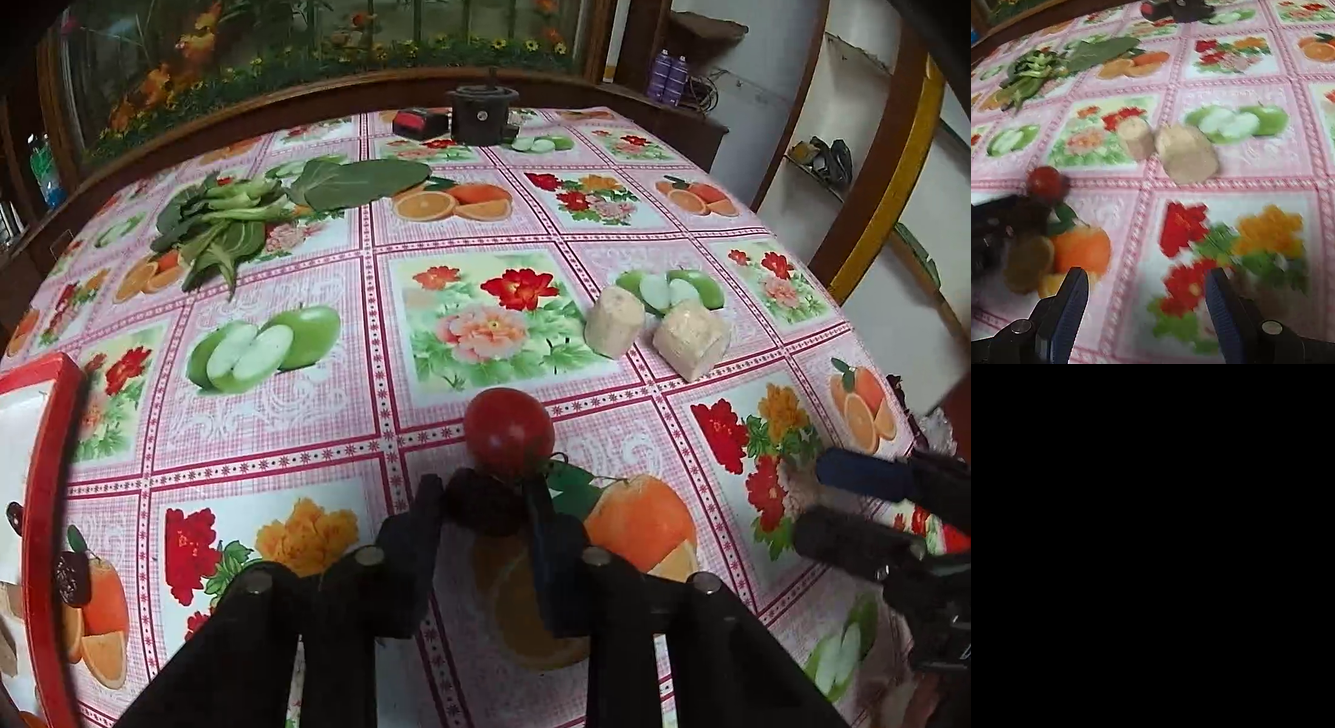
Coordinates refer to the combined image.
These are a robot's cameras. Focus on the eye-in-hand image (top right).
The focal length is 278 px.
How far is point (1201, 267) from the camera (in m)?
0.153
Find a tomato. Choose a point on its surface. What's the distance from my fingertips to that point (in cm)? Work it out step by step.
Where the fingertips would meet: pixel (1145, 278), depth ≈ 12.9 cm
Tomato: pixel (1047, 181), depth ≈ 19.8 cm
Forward = object depth - fingertip depth = 19.8 - 12.9 = 6.9 cm
Right of the fingertips ≈ -7.3 cm
Down from the fingertips ≈ -5.2 cm
Straight-line distance = √(forward² + right² + down²) = √(6.9² + (-7.3)² + (-5.2)²) = 11.3 cm
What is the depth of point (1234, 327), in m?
0.078
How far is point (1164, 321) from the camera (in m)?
0.142
